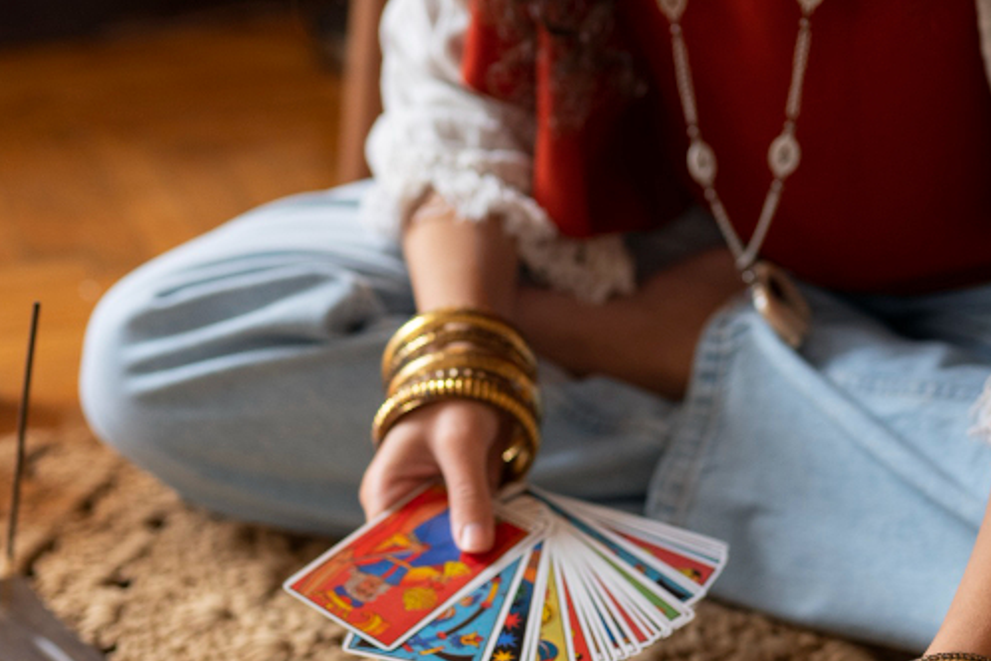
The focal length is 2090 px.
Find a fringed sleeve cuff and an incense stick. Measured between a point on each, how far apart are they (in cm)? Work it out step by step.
Fringed sleeve cuff: pixel (504, 208), depth ≈ 113.1 cm
Incense stick: pixel (20, 435), depth ≈ 106.4 cm
Offset in the image plane ≈ 27.4 cm
Depth offset = 113.1 - 106.4 = 6.7 cm
Straight-line distance = sqrt(offset in the image plane^2 + depth offset^2) = sqrt(27.4^2 + 6.7^2) = 28.2 cm
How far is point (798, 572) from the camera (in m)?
1.110
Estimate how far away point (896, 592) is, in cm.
108.0
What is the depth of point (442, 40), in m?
1.124
